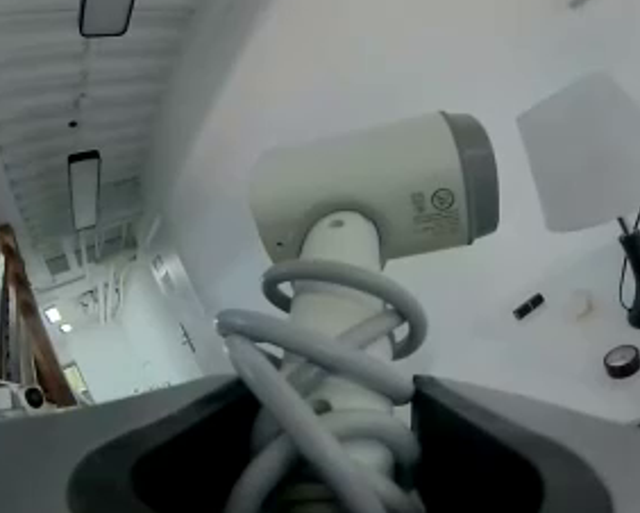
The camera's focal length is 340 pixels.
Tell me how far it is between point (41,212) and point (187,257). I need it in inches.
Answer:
68.1
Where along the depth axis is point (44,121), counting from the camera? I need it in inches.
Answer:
75.9
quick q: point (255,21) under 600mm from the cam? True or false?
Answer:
False.
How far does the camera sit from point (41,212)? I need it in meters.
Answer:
2.978
